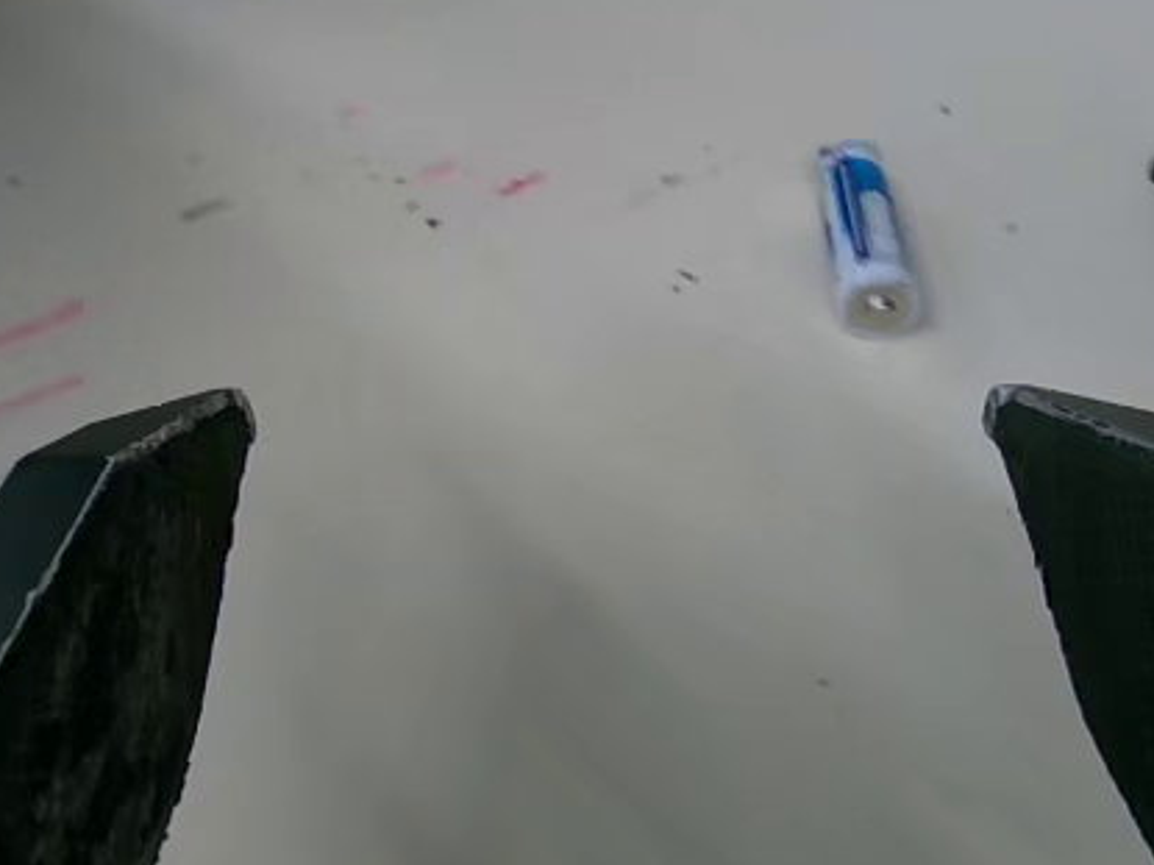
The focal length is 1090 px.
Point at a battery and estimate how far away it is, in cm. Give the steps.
Position in the image: (868, 237)
Endpoints: (826, 243), (898, 233)
Apparent span = √((898 - 826)² + (243 - 233)²) = 73 px
Actual span ≈ 1.2 cm
Depth = focal length · actual span / apparent span = 1090 · 1.2 / 73 = 17.9 cm
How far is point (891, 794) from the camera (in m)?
0.118
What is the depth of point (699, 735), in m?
0.128
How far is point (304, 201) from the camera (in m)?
0.225
